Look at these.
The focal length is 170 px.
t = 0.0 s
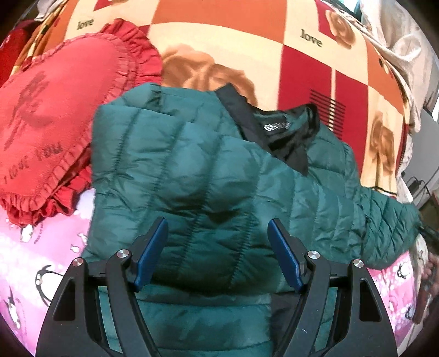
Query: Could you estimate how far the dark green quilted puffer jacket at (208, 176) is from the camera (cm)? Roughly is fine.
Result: Roughly 16 cm.
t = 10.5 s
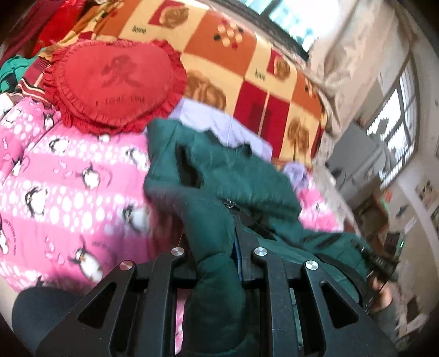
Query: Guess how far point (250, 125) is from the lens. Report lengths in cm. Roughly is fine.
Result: Roughly 64 cm.
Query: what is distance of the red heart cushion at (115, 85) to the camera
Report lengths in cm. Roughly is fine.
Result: Roughly 31 cm.
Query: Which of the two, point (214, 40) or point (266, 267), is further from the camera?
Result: Point (214, 40).
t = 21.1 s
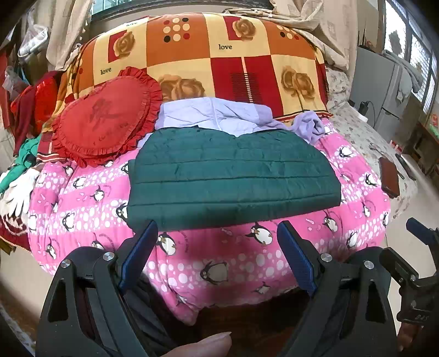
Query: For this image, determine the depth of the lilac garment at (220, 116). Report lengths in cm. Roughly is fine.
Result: Roughly 56 cm.
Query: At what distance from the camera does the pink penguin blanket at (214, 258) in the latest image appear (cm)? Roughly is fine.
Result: Roughly 26 cm.
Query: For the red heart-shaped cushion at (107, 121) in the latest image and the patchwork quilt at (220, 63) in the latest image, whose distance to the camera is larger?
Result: The patchwork quilt.
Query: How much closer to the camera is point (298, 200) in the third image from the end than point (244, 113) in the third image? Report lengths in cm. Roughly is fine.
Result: 39 cm.
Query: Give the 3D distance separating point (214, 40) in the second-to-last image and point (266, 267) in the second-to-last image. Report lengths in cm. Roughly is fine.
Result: Roughly 69 cm.
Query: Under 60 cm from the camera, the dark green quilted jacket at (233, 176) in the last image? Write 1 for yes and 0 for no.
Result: 1
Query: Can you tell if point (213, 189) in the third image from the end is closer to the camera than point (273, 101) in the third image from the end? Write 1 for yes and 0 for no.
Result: 1
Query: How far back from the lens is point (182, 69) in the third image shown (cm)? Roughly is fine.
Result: Roughly 54 cm.
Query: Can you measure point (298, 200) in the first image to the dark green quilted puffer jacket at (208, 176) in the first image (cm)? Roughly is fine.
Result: Roughly 11 cm.
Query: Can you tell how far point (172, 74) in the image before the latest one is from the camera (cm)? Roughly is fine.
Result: Roughly 45 cm.
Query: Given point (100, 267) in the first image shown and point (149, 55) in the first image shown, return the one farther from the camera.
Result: Point (149, 55) in the first image shown.
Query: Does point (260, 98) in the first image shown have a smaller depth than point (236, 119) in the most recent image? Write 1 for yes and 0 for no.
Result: 1
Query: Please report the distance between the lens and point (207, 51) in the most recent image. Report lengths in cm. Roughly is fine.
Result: Roughly 52 cm.
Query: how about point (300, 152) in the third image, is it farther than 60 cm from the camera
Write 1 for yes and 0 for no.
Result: 0
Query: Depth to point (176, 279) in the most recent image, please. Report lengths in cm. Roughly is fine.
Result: Roughly 24 cm.
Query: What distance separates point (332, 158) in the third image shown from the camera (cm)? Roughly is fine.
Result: Roughly 52 cm.
